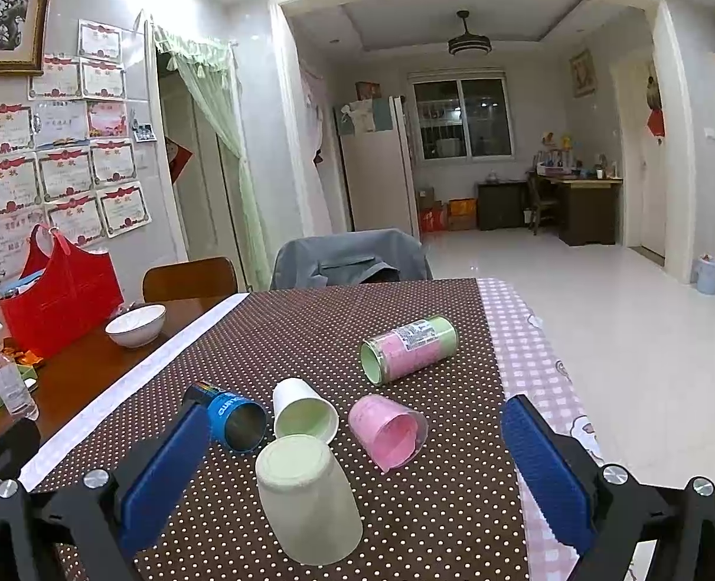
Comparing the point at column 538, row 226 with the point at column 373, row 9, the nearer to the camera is the point at column 373, row 9.
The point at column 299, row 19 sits 262 cm from the camera.
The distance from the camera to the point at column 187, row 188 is 238 cm.
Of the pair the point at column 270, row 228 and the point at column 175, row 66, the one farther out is the point at column 270, row 228.
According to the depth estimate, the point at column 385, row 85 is 454 cm from the camera.
